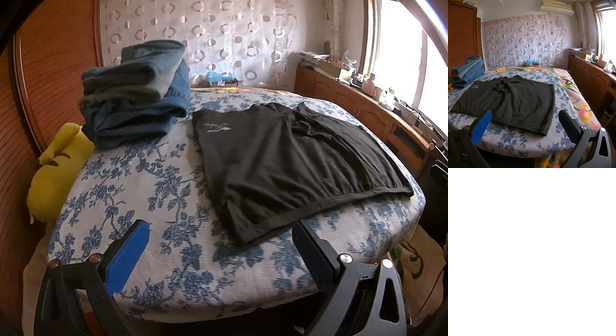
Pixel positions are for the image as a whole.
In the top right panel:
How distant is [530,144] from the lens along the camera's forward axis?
97 mm

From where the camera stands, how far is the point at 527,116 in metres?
0.140

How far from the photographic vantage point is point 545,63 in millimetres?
2104

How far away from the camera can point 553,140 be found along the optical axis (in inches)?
4.38

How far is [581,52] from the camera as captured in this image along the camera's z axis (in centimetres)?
149.3

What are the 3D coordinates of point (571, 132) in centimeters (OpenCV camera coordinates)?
(4.5, 5.1, 7.1)

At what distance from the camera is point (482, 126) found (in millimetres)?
71

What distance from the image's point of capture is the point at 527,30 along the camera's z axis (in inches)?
69.37

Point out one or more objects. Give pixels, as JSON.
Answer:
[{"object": "wooden wardrobe", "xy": [448, 45]}]

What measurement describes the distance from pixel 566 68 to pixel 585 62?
2.664 feet

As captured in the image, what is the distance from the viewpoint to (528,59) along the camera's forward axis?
208.9 centimetres

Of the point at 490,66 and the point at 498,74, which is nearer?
the point at 498,74

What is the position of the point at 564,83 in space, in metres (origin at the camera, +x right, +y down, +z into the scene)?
(0.393, -0.016, 0.922)

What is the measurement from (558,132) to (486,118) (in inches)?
4.97

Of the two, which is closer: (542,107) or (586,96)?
(542,107)

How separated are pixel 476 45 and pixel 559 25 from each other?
1.947 metres

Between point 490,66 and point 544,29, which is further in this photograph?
point 490,66

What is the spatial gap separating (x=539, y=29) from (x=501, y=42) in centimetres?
103.5
